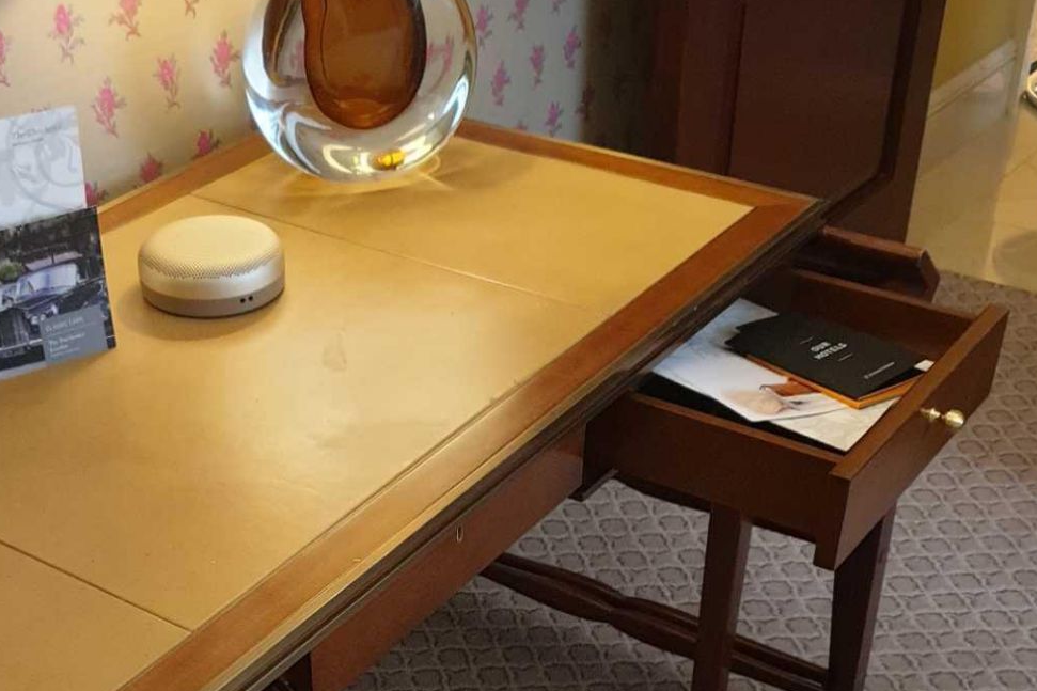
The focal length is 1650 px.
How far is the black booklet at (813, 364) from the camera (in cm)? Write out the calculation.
Edge pixels: (747, 322), (903, 386)
Physical size ≈ 16.9 cm
Size in pixels = √((903 − 747)² + (386 − 322)²) = 169 px
Depth = focal length × physical size / size in pixels = 1650 × 16.9 / 169 = 165.0 cm
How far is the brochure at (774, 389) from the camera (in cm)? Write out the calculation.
Edge pixels: (691, 337), (875, 425)
Physical size ≈ 19.8 cm
Size in pixels = √((875 − 691)² + (425 − 337)²) = 204 px
Depth = focal length × physical size / size in pixels = 1650 × 19.8 / 204 = 160.1 cm
